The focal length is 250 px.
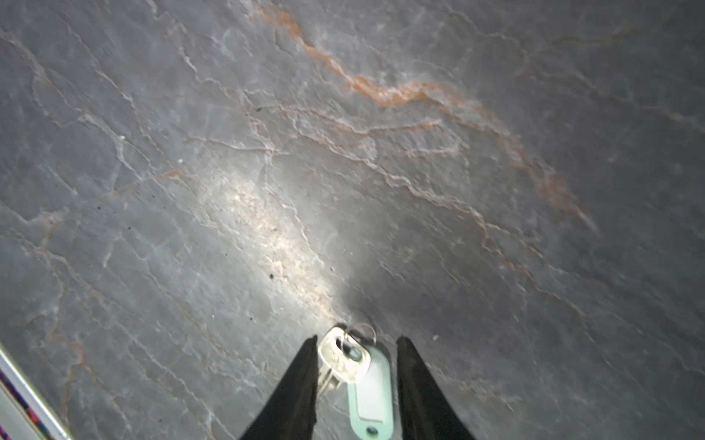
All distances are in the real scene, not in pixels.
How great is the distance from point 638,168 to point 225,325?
20.2 centimetres

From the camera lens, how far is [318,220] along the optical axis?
0.119 meters

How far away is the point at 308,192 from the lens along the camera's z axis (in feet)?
0.389

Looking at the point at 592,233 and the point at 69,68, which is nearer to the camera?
the point at 592,233

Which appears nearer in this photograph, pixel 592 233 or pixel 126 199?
pixel 592 233

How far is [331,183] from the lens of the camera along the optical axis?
117mm

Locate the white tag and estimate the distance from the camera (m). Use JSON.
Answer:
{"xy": [372, 392], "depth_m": 0.123}

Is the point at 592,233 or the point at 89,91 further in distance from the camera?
the point at 89,91

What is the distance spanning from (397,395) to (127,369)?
0.166 m

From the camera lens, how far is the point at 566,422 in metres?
0.116

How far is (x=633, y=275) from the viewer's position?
0.106 m

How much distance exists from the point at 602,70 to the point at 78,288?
0.277 meters

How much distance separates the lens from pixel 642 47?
0.097 m

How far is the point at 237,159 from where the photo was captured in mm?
121

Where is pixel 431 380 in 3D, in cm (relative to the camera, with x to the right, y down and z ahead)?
(2.1, 4.4, 6.9)

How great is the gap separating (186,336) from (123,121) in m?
0.111

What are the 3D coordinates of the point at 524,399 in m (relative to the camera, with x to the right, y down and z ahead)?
(0.079, 0.083, 0.117)

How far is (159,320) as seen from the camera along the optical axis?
13.6cm
